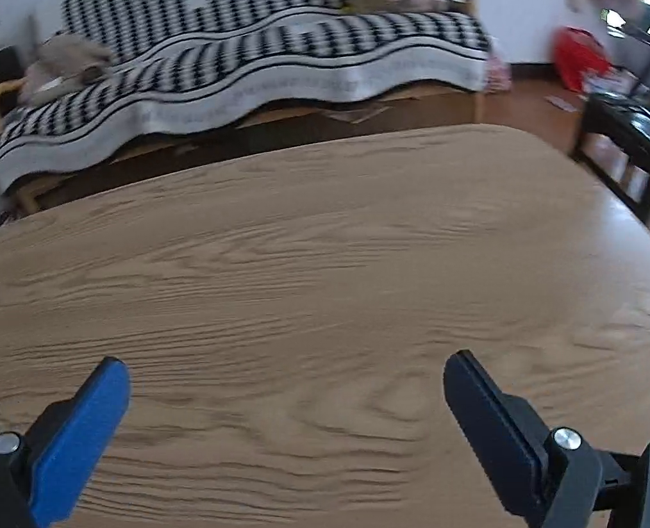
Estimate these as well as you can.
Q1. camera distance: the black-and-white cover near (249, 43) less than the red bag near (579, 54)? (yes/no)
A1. yes

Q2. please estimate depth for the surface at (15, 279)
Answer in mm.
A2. around 410 millimetres

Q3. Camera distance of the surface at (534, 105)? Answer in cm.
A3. around 159.5 centimetres

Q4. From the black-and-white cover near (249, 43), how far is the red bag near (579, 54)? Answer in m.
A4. around 1.810 metres

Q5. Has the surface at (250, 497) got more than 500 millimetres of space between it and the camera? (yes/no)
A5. no

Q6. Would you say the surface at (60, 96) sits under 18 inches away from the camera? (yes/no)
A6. no

